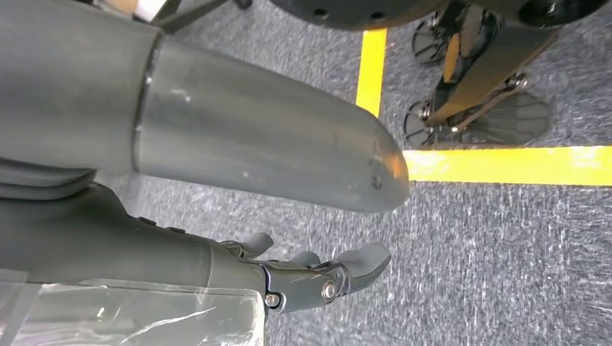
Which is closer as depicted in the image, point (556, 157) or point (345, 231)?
point (556, 157)

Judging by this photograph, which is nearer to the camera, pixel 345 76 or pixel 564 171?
pixel 564 171

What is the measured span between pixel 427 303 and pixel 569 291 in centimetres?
24.1

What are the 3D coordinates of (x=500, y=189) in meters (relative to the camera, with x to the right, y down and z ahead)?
(0.384, 0.024, 0.605)

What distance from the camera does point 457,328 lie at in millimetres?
608

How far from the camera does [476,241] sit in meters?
0.614

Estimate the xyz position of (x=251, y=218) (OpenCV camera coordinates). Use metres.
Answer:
(-0.175, 0.134, 1.022)

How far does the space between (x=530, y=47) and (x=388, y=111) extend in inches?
19.03

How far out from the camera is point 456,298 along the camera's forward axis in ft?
2.028

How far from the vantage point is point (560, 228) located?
0.541 metres

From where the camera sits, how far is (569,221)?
536mm

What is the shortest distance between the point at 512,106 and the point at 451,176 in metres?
0.178

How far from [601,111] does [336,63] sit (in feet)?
1.988

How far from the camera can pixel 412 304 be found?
2.189 feet

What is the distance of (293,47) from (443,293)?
84.6 centimetres

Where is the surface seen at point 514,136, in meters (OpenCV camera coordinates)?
(0.408, -0.079, 0.599)

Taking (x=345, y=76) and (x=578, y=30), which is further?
(x=345, y=76)

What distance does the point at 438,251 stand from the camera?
654mm

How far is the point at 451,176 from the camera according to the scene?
26.09 inches

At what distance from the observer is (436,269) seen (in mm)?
651

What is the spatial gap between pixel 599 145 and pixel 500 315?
0.346 m
